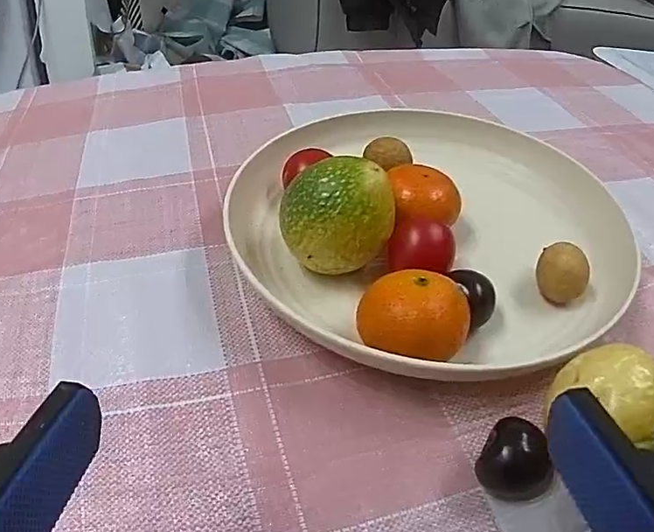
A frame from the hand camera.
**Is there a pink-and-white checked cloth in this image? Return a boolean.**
True

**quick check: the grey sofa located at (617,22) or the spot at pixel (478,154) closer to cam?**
The spot at pixel (478,154)

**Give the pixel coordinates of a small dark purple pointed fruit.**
(515,460)

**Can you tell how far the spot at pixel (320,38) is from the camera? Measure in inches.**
41.5 in

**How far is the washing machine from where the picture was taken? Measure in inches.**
Washing machine not found

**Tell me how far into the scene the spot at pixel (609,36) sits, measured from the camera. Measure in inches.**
46.8 in

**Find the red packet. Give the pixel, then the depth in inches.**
Red packet not visible

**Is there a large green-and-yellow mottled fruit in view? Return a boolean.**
True

